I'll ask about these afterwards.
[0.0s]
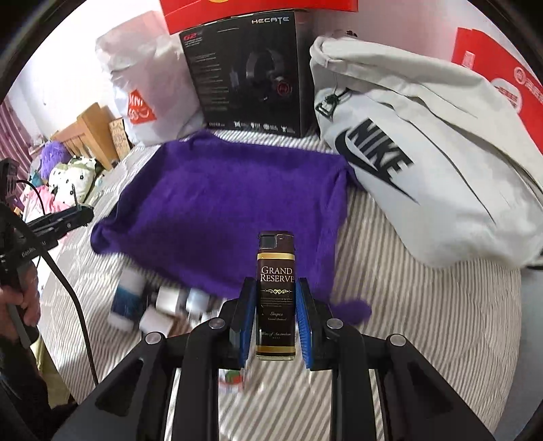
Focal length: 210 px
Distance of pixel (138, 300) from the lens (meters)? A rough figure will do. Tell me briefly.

0.20 meters or so.

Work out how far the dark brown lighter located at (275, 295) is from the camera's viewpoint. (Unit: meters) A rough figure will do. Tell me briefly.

I'd estimate 0.11 meters.

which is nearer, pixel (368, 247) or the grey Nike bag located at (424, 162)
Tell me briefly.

The closer one is the grey Nike bag located at (424, 162).

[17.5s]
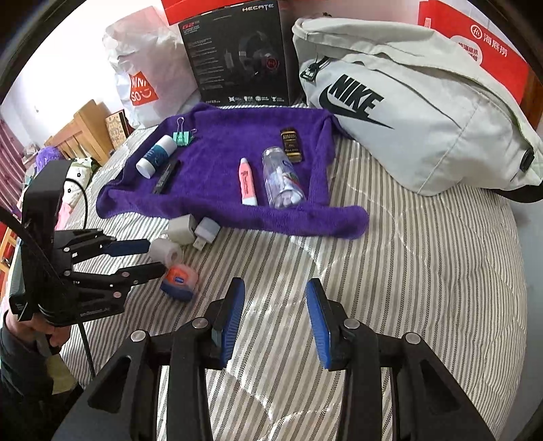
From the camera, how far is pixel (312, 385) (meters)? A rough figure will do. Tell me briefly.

Approximately 0.14 meters.

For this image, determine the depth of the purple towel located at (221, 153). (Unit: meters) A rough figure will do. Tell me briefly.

I'd estimate 0.30 meters.

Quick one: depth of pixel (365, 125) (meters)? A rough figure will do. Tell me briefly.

Approximately 0.23 meters.

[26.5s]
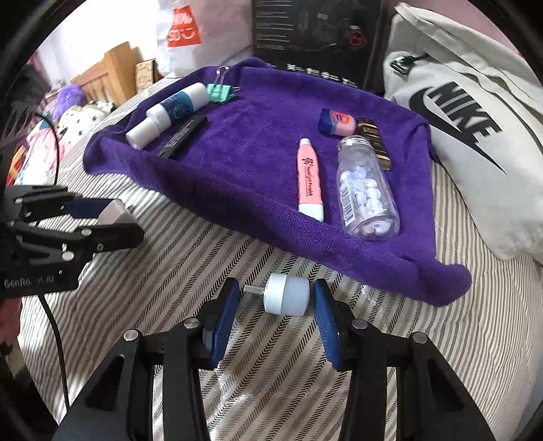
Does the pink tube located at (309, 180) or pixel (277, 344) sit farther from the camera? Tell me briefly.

The pink tube located at (309, 180) sits farther back.

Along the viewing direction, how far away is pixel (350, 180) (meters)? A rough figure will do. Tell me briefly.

0.13 meters or so.

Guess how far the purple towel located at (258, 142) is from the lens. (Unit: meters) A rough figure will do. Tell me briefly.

The camera is 0.18 meters from the purple towel located at (258, 142).

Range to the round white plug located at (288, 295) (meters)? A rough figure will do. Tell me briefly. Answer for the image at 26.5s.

0.10 meters.

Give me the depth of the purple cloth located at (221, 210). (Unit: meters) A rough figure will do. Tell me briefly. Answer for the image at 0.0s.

I'd estimate 0.27 meters.

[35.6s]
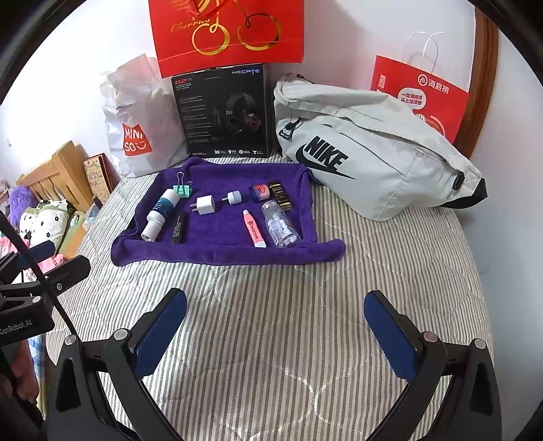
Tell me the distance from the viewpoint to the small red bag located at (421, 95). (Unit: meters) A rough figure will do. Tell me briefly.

Maybe 0.28 meters.

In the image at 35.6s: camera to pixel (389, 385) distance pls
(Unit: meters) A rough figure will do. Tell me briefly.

Somewhere near 0.19 meters.

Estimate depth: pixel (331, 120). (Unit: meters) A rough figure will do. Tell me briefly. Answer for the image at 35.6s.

0.34 meters.

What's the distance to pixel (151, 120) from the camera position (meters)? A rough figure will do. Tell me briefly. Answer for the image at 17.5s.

I'd estimate 0.39 meters.

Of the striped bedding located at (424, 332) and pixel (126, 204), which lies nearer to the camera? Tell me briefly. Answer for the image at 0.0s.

The striped bedding located at (424, 332) is closer to the camera.

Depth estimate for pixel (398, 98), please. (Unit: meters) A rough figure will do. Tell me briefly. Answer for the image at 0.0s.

I'd say 0.17 meters.

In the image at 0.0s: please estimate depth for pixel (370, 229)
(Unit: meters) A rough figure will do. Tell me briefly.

Pixel (370, 229) sits about 0.24 meters away.

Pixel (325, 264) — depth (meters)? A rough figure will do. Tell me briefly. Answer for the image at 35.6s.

About 0.30 meters.

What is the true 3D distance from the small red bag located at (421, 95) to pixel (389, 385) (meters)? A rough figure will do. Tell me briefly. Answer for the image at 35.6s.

Around 0.52 meters.

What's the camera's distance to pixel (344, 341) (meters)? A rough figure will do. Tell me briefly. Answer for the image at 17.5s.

Roughly 0.07 meters from the viewpoint.

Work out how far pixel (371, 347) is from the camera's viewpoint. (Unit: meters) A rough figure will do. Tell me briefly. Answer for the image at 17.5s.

0.06 meters, roughly.

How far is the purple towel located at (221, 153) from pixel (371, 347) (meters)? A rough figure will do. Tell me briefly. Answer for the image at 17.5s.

Just about 0.31 meters.

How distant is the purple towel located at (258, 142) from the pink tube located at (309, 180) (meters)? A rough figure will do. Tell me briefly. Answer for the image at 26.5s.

Approximately 0.07 meters.

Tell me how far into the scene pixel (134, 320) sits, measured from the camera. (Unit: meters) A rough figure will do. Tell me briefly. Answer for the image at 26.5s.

0.11 meters or so.

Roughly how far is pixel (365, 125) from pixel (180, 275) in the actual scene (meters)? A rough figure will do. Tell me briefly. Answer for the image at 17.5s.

Roughly 0.28 meters.

